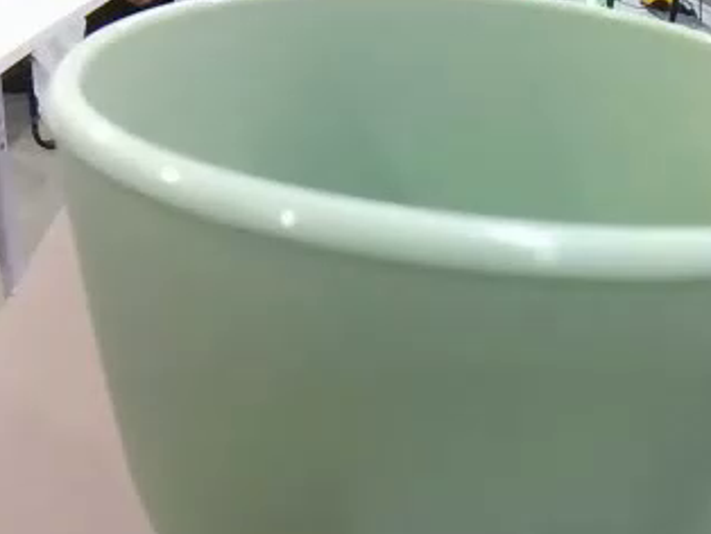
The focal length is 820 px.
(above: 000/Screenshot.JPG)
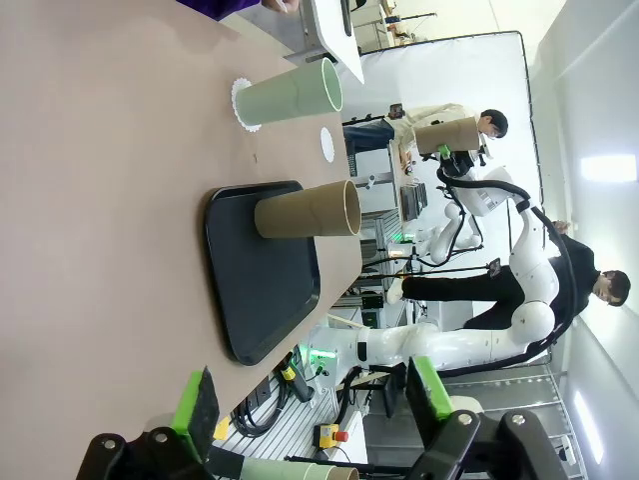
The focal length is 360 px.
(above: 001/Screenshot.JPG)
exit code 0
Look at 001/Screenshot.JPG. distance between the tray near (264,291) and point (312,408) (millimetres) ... 644
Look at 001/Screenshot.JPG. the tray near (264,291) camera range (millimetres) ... 587
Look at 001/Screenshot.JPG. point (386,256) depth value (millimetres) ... 2460
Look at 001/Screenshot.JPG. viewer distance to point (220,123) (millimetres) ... 510
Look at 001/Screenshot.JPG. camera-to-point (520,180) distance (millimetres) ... 3096
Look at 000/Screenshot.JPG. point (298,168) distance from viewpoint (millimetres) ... 104
